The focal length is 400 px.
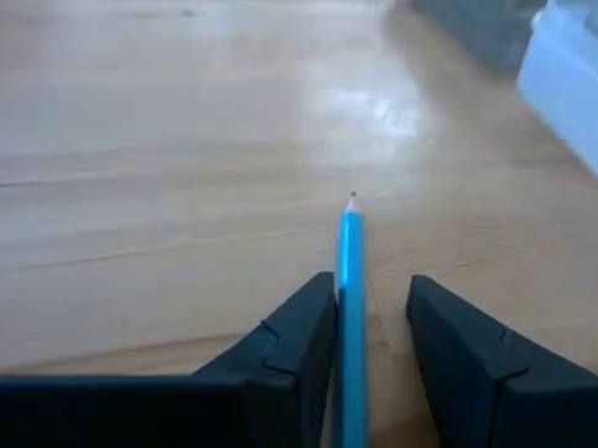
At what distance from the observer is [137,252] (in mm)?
102

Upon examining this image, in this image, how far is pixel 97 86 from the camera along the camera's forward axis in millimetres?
145

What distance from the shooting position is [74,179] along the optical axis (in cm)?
11.7

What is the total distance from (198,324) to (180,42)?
0.12m

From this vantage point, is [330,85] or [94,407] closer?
[94,407]

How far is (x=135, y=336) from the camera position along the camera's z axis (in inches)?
3.51

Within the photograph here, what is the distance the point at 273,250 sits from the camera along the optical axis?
101 millimetres

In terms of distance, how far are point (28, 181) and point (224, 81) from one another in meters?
0.07

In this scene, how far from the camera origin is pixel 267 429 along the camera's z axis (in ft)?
0.13

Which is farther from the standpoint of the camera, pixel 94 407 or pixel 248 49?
pixel 248 49

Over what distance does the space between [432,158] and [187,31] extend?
0.372 feet

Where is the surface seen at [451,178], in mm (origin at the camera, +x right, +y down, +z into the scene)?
(45, -13, 116)

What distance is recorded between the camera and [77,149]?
12.5 centimetres

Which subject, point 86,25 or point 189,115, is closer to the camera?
point 189,115

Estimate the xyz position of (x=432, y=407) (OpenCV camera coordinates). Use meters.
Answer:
(0.028, 0.039, 0.082)

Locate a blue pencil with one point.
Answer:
(351, 310)

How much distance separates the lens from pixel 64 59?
0.507ft

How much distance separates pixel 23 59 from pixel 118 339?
0.399 ft
